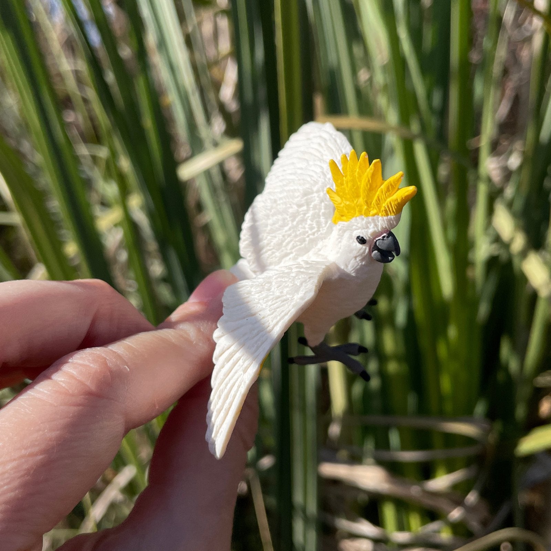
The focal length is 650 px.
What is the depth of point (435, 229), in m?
0.190
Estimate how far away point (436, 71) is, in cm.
19.3
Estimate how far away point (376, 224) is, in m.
0.129
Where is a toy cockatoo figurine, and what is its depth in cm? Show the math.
Location: (303, 263)
Edge pixels: (212, 450), (355, 153)
Span in pixels = √((355 - 212)² + (450 - 153)²) = 330 px
Physical span ≈ 6.7 cm
Depth = focal length · physical span / span in pixels = 650 · 6.7 / 330 = 13.2 cm
